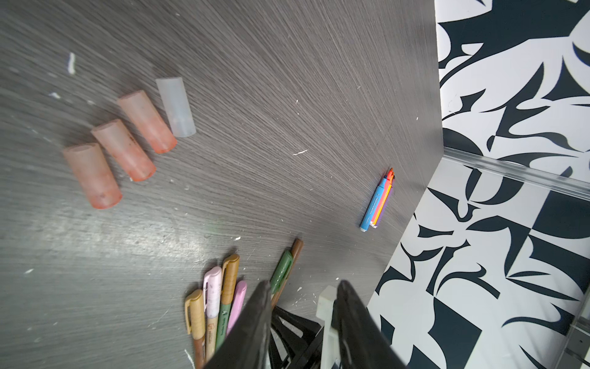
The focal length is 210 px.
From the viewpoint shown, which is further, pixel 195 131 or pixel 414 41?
pixel 414 41

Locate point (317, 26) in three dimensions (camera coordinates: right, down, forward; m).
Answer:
(0.017, -0.143, 0.208)

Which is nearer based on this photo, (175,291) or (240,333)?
(240,333)

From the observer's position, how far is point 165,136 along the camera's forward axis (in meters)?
0.140

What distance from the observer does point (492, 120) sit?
56.7cm

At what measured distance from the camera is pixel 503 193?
0.691m

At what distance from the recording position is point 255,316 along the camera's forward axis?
0.072 m

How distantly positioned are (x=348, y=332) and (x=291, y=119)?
18.9 centimetres

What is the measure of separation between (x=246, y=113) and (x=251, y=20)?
0.222 feet

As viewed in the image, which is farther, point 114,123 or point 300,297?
point 300,297

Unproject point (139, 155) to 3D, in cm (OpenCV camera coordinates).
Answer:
(-10.5, -1.3, 13.5)

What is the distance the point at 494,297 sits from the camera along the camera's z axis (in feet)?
2.052

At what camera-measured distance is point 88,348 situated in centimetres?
16.2

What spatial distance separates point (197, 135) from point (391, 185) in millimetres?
460

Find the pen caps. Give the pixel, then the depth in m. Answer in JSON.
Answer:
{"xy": [145, 121], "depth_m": 0.130}

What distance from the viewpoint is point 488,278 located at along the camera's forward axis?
2.118ft

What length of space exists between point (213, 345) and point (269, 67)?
29.7 centimetres

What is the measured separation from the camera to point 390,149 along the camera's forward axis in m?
0.426
